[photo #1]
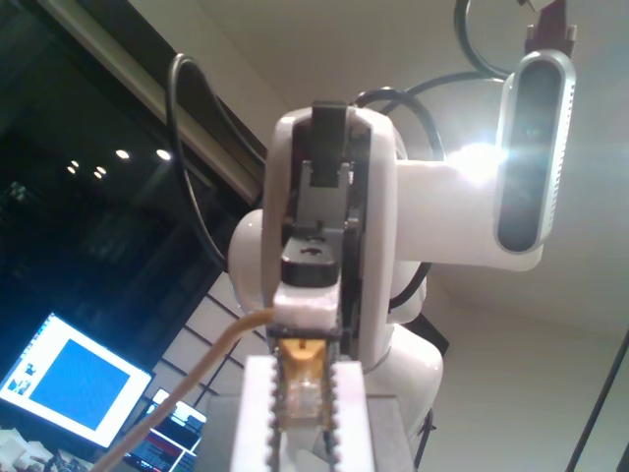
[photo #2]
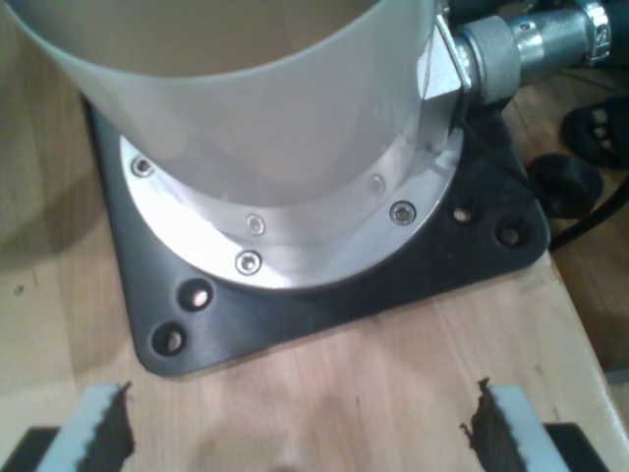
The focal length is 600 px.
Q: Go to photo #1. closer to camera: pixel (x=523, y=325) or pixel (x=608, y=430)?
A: pixel (x=608, y=430)
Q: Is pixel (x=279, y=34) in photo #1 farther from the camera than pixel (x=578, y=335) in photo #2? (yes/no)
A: yes
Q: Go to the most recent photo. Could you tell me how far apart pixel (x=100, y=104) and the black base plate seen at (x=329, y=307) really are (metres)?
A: 0.11
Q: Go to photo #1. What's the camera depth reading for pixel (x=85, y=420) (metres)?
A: 2.01
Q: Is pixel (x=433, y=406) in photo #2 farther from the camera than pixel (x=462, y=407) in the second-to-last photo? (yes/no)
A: no
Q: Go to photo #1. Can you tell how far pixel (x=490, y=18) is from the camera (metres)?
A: 1.81
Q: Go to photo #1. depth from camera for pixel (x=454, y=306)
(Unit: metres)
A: 3.79
